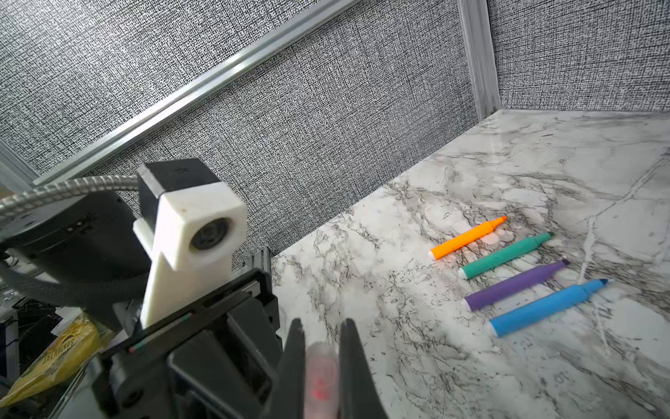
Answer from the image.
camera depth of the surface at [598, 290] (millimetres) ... 236
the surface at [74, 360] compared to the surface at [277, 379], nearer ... surface at [277, 379]
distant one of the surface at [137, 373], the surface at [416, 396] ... surface at [416, 396]
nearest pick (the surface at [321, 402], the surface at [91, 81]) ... surface at [321, 402]
